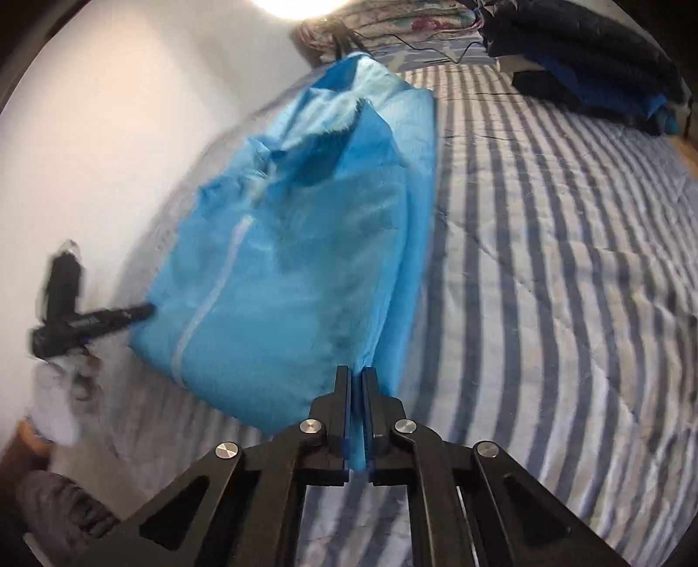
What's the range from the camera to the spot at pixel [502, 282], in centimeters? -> Roughly 14.0cm.
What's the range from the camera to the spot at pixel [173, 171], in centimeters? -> Roughly 55.2cm.
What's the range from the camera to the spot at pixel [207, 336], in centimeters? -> Roughly 18.2cm.
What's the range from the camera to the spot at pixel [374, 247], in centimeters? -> Roughly 15.0cm.
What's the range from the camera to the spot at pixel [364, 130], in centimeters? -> Roughly 18.4cm.
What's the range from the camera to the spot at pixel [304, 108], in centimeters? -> Roughly 37.6cm.
